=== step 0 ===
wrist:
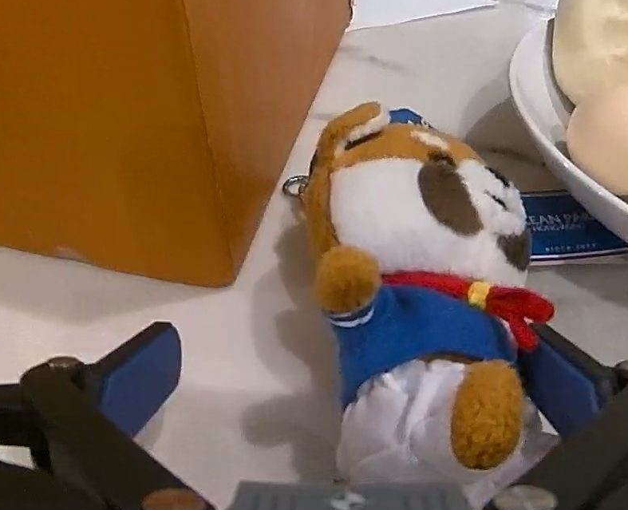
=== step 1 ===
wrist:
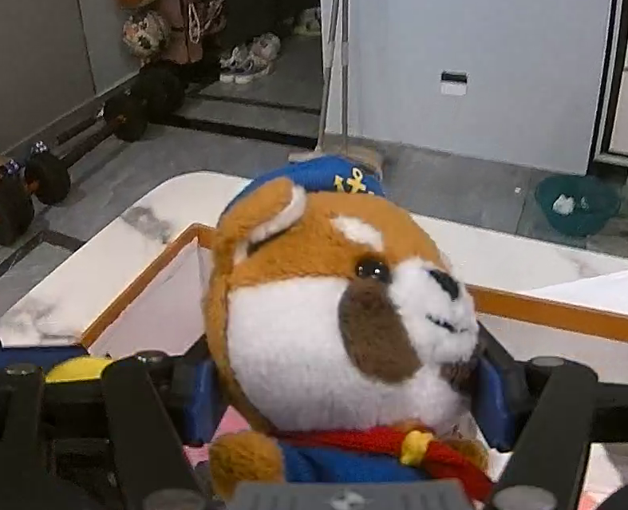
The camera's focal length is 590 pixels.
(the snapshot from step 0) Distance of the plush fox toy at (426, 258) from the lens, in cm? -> 14.0
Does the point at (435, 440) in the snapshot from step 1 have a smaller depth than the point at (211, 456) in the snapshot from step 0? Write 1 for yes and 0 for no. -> 1
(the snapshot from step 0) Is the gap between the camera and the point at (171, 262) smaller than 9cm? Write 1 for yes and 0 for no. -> 0
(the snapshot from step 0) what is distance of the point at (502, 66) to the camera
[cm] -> 29.8
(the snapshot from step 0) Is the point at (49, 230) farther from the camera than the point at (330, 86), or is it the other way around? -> point at (330, 86)
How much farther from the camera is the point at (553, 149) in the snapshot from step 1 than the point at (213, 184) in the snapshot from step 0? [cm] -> 163.5
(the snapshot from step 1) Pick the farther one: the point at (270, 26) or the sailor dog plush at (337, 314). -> point at (270, 26)
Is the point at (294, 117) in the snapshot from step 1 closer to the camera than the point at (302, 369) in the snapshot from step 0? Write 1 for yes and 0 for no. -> 0
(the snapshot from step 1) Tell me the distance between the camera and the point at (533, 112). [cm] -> 176.0
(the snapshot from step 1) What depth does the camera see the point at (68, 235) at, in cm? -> 184.2
